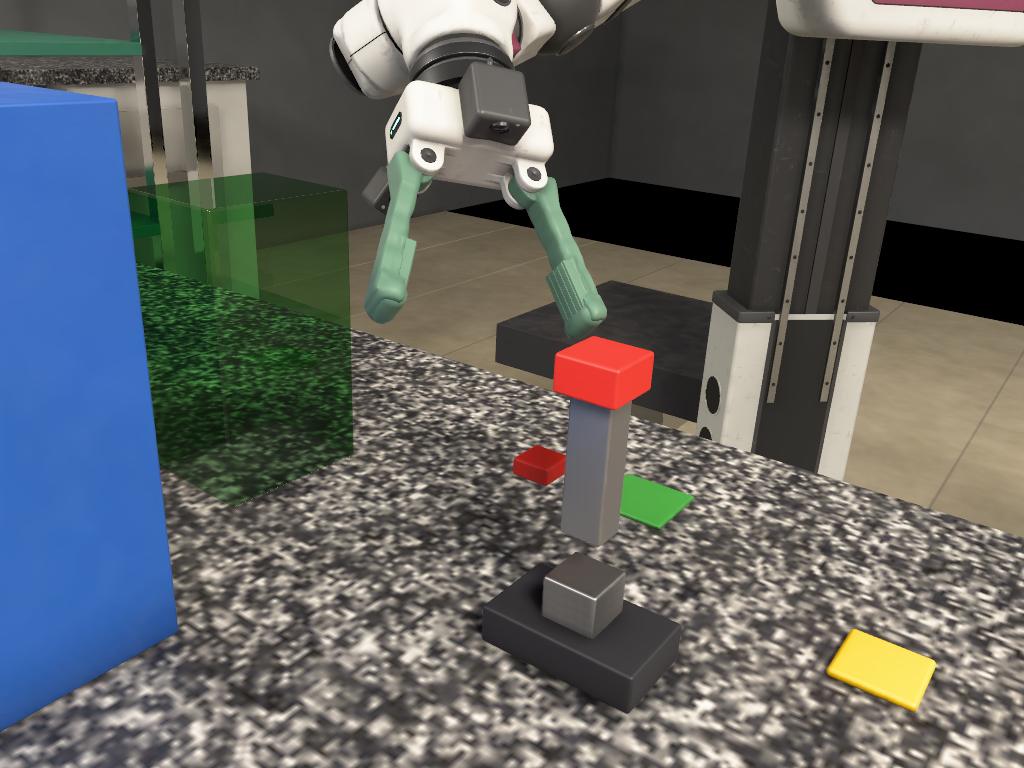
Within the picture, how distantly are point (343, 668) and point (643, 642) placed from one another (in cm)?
16.9

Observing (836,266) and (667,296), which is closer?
(836,266)

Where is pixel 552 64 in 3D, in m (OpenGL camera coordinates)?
(0.302, 2.381, -6.659)

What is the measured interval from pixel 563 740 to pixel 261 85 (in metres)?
4.702

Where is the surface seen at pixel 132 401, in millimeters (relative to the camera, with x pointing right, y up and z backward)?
(-195, -9, -459)

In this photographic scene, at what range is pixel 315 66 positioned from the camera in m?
4.879

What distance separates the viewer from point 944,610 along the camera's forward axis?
58.0 cm

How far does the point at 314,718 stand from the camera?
0.466m

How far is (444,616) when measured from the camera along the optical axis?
0.550m

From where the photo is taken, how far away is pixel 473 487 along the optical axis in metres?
0.703

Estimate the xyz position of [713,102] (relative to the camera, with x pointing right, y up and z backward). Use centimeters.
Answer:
(158.6, 221.5, -703.4)

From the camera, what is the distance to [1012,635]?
55.8 cm

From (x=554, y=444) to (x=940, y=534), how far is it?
0.311 m

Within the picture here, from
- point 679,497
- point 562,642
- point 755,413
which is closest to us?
point 562,642

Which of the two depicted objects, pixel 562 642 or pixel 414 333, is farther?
pixel 414 333

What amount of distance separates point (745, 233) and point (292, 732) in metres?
0.941

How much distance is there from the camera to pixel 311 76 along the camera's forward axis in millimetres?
4874

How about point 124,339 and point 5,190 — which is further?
point 124,339

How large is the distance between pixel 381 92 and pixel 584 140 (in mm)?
6978

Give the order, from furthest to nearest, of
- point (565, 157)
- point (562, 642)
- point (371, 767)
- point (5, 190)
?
point (565, 157) > point (562, 642) > point (371, 767) > point (5, 190)

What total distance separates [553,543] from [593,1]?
1.452 ft

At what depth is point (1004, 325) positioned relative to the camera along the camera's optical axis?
13.790 feet

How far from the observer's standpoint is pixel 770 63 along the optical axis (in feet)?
3.681
